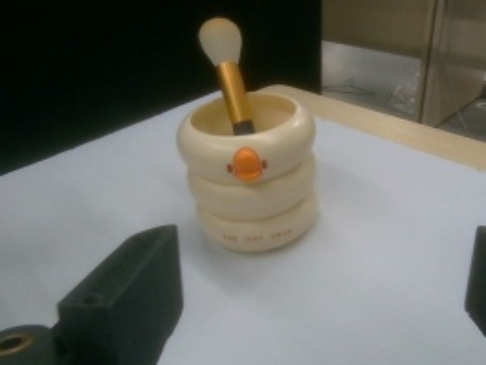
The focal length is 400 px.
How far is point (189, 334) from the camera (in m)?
0.263
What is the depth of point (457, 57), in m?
1.612
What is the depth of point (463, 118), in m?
1.986
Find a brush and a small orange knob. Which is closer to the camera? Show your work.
Brush: pixel (228, 74), depth ≈ 30.7 cm
Small orange knob: pixel (244, 162), depth ≈ 25.8 cm
Depths: 25.8 < 30.7
Closer: small orange knob
